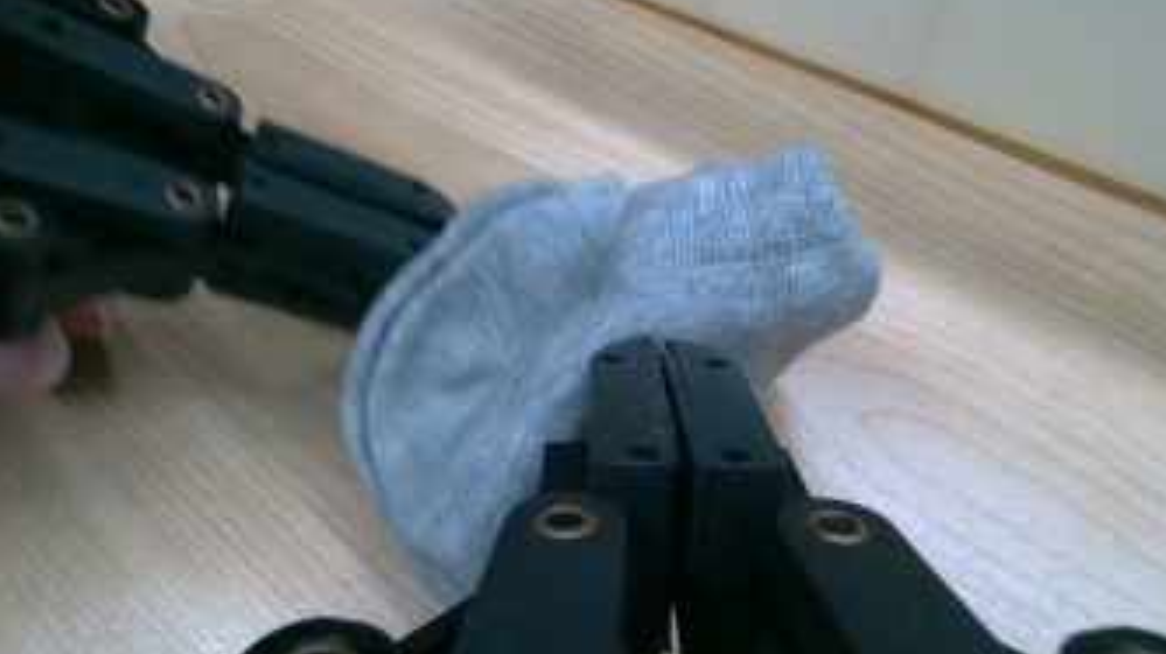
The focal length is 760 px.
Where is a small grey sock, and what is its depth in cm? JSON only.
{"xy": [723, 260], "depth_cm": 9.6}
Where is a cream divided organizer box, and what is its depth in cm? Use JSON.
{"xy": [1143, 64], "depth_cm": 14.2}
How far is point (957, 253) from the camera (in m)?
0.163
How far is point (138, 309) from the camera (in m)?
0.171
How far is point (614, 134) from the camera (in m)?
0.189
